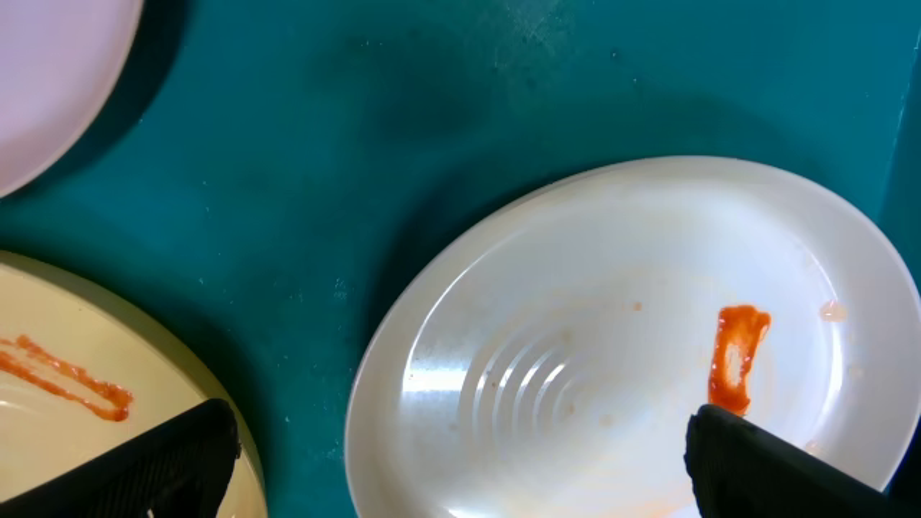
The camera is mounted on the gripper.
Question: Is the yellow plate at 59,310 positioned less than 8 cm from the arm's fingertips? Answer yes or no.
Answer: No.

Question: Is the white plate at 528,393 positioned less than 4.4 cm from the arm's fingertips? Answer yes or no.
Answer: No.

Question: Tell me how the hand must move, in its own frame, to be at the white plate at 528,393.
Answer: Right by 2.4 cm / down by 4.0 cm / forward by 5.4 cm.

